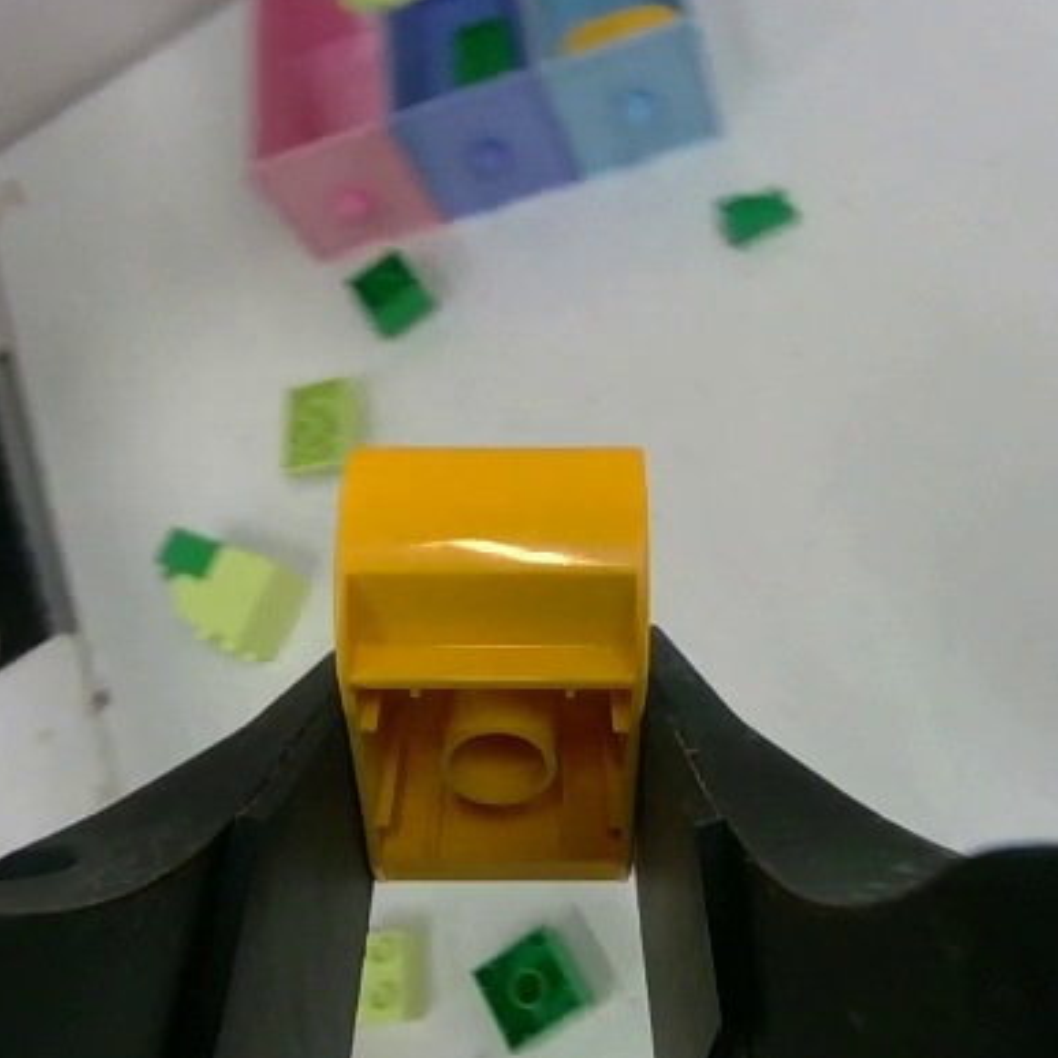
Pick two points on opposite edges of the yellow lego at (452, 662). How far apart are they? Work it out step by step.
Physical span ~ 3.3 cm
Endpoints: (337, 662), (646, 662)
Apparent span = 646 - 337 = 309 px
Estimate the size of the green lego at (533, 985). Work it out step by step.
Physical span ~ 3.3 cm
Endpoints: (492, 1010), (572, 962)
Apparent span = sqrt((572 - 492)**2 + (1010 - 962)**2) = 93 px
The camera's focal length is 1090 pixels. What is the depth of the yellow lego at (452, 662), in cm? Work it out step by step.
Depth = focal length * physical span / apparent span = 1090 * 3.3 / 309 = 11.6 cm
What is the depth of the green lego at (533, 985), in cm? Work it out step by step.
Depth = focal length * physical span / apparent span = 1090 * 3.3 / 93 = 38.7 cm
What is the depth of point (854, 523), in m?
0.435
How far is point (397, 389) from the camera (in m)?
0.532
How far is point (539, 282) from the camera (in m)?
0.533
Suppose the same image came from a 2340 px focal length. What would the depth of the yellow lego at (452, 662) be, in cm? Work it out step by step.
Depth = focal length * physical span / apparent span = 2340 * 3.3 / 309 = 25.0 cm
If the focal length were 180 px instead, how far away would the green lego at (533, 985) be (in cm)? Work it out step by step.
Depth = focal length * physical span / apparent span = 180 * 3.3 / 93 = 6.4 cm
